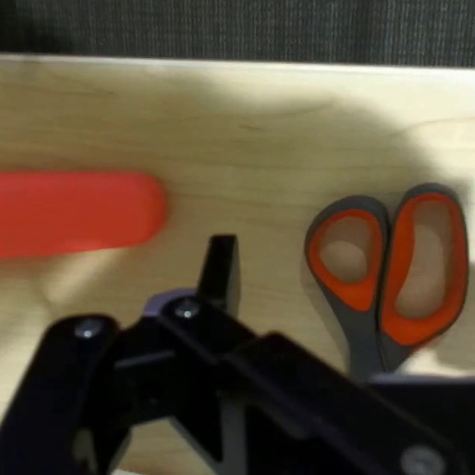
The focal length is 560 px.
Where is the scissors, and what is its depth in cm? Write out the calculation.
Position in the image: (387, 335)
Edges: (369, 197), (425, 343)
Apparent size = √((425 − 369)² + (343 − 197)²) = 156 px
Physical size ≈ 7.2 cm
Depth = focal length × physical size ÷ apparent size = 560 × 7.2 ÷ 156 = 25.8 cm
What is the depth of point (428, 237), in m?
0.255
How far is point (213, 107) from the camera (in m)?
0.253
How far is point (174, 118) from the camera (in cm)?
25.8
